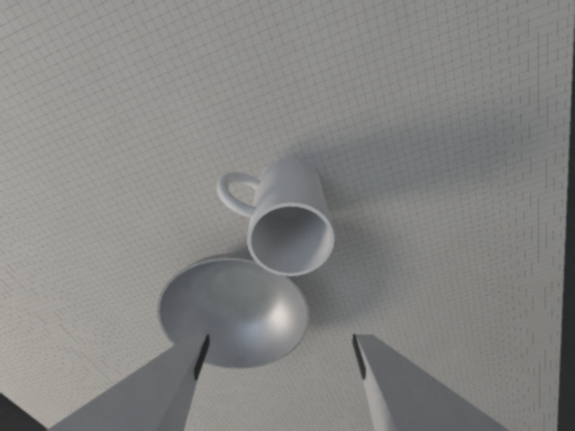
[INFO] tool tip to the mug along axis: 20.8 cm
[INFO] lateral correction for the bowl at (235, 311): Left
[INFO] the surface at (38, 12) fingertip range: 33.4 cm
[INFO] the surface at (346, 335) L/R of the jaws: Right
